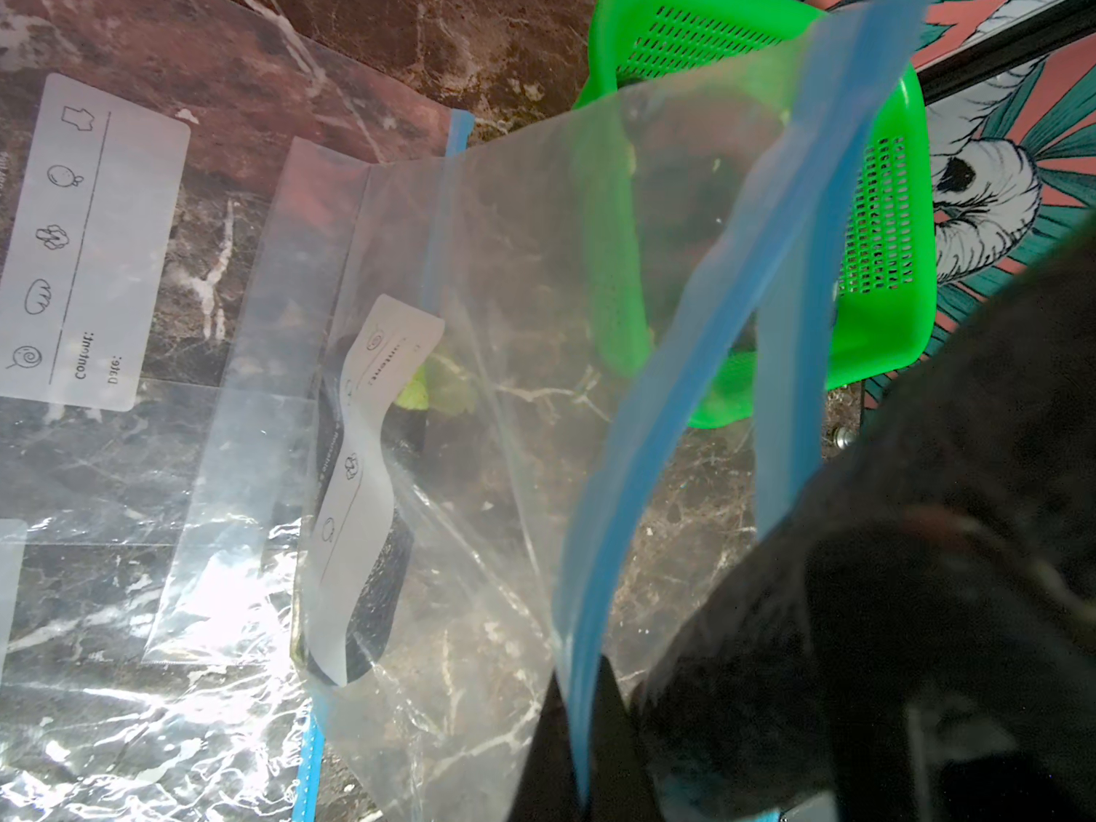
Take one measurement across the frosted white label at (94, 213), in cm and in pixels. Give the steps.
Physical size ≈ 13.9 cm
Edge pixels: (53, 402), (119, 99)
Size in the image = √((119 − 53)² + (402 − 99)²) = 310 px
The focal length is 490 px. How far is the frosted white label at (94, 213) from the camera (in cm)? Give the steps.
Distance = focal length × physical size ÷ size in the image = 490 × 13.9 ÷ 310 = 22.0 cm
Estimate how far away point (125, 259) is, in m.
0.237
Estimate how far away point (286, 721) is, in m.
0.276
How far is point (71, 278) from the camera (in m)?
0.227
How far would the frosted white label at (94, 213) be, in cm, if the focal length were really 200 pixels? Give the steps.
Distance = focal length × physical size ÷ size in the image = 200 × 13.9 ÷ 310 = 9.0 cm
